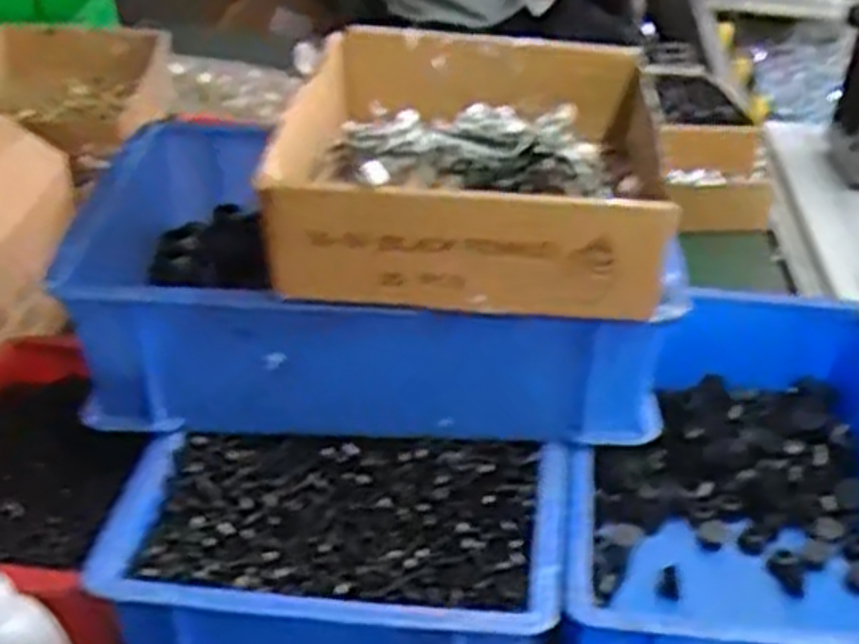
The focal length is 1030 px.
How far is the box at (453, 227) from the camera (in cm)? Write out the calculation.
Edges: (253, 182), (680, 214)
Real span: about 21.8 cm
Span in pixels = sqrt((680 - 253)^2 + (214 - 182)^2) = 428 px
Depth = focal length * real span / span in pixels = 1030 * 21.8 / 428 = 52.5 cm
